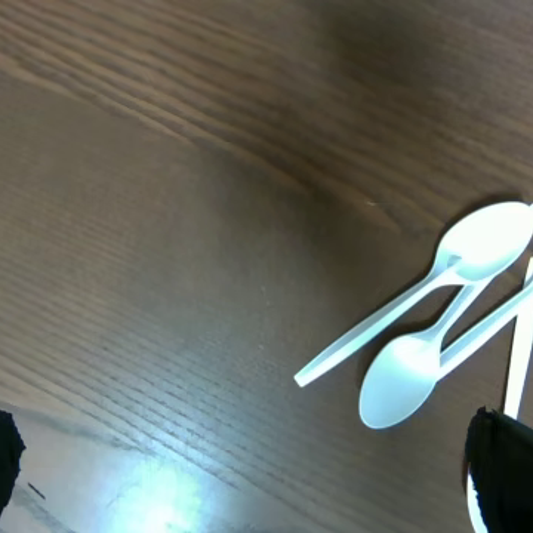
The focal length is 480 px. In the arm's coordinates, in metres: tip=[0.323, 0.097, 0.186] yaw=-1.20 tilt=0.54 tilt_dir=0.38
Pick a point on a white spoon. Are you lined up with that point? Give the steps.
White spoon: at (486, 242)
Where the gripper would land: (235, 350)
Gap right in the image ≈ 0.149 m
Gap up in the image ≈ 0.066 m
Image right, in the arm's axes = (cos(yaw), sin(yaw)) = (cos(-1.20), sin(-1.20)) = (0.362, -0.932)
Image up, in the arm's axes = (-sin(yaw), cos(yaw)) = (0.932, 0.362)
Move = gap right * image right + gap up * image up = 0.149 * (0.362, -0.932) + 0.066 * (0.932, 0.362) = (0.115, -0.115) m
Target = tip + move = (0.323, 0.097) + (0.115, -0.115) = (0.438, -0.018) m
Length of the move = sqrt(0.115^2 + (-0.115)^2) = 0.163 m
Lined up (within 0.02 m)? 0.163 >= 0.02, so no
